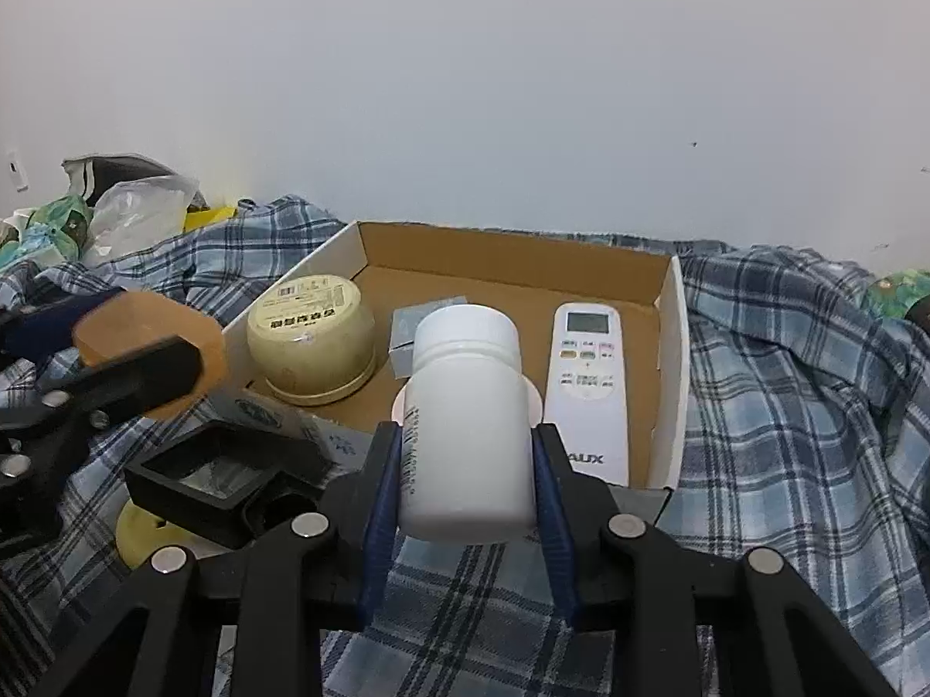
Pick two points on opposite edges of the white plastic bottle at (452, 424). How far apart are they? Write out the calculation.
True size: about 2.9 cm
Opposite edges: (404, 424), (527, 424)
Apparent size = 527 - 404 = 123 px
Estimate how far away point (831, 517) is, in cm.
15.7
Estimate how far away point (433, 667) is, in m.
0.136
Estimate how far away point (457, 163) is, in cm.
40.7
